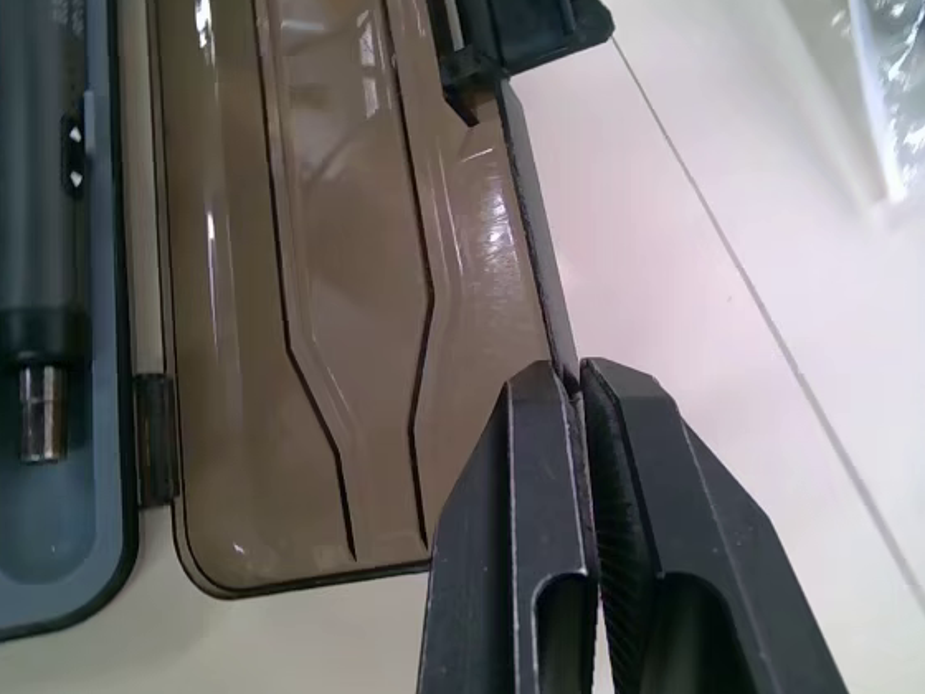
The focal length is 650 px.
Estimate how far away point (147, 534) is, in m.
0.134
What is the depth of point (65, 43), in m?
0.151
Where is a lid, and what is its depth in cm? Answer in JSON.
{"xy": [405, 232], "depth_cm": 12.9}
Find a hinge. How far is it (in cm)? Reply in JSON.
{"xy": [156, 389], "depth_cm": 13.6}
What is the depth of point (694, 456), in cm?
7.0
